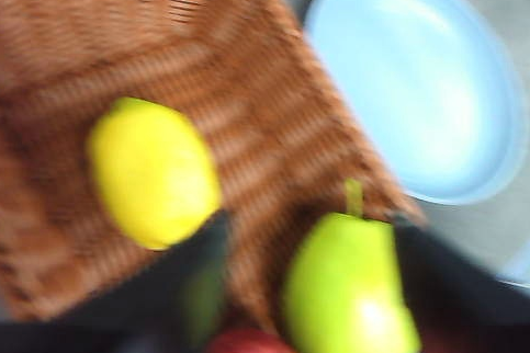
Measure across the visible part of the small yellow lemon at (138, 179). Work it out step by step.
Actual span ≈ 5.8 cm
Edge pixels: (103, 207), (199, 134)
Span in pixels = √((199 - 103)² + (207 - 134)²) = 121 px
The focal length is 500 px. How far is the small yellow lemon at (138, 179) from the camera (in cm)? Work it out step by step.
Depth = focal length × actual span / span in pixels = 500 × 5.8 / 121 = 24.0 cm
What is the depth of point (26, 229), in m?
0.224
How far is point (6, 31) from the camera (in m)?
0.251
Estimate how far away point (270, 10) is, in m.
0.303
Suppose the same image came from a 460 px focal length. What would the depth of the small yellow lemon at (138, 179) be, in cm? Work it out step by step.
Depth = focal length × actual span / span in pixels = 460 × 5.8 / 121 = 22.0 cm
